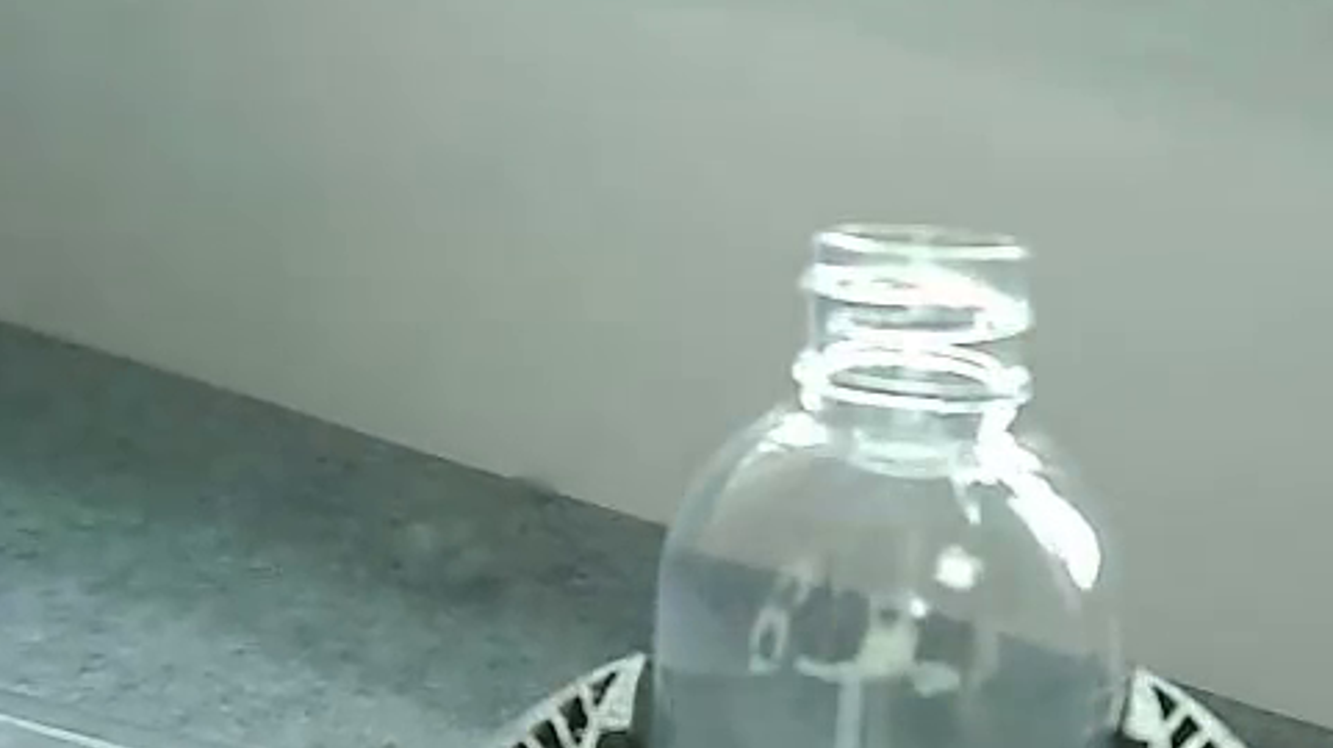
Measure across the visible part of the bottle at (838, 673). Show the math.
Physical span ≈ 4.3 cm
Edge pixels: (656, 670), (1122, 680)
Apparent span = sqrt((1122 - 656)^2 + (680 - 670)^2) = 466 px
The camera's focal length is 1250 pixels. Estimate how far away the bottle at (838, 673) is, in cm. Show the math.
Depth = focal length * physical span / apparent span = 1250 * 4.3 / 466 = 11.5 cm
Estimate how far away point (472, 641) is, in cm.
40.8
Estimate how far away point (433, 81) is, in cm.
48.7
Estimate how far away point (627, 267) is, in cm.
48.5
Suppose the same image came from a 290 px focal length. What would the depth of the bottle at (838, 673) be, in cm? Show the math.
Depth = focal length * physical span / apparent span = 290 * 4.3 / 466 = 2.7 cm
